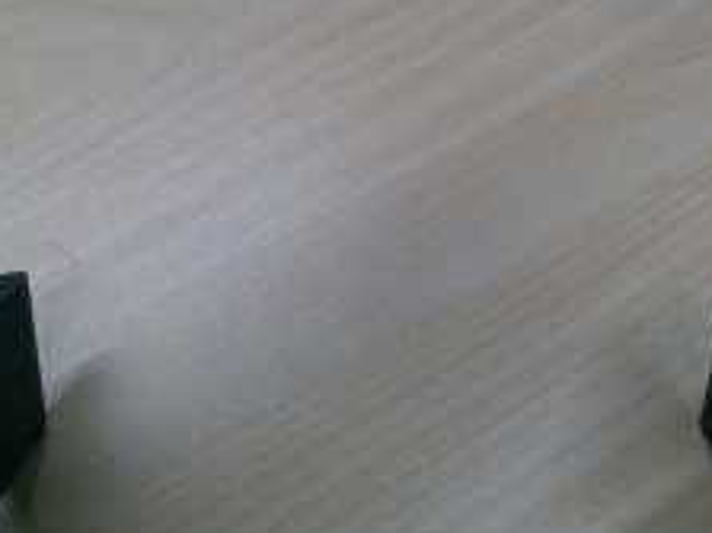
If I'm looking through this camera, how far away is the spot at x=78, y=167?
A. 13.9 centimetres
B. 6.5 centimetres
A.

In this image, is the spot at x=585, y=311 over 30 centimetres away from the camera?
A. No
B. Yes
A.

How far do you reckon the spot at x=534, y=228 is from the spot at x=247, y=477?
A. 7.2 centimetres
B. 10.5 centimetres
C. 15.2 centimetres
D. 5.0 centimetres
A.

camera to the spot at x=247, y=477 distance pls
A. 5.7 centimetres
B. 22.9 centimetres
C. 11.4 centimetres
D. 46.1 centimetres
C.

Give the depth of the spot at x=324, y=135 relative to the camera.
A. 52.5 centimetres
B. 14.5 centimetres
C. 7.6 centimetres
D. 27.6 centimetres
B.

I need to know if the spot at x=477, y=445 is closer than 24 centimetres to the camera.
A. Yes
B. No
A.

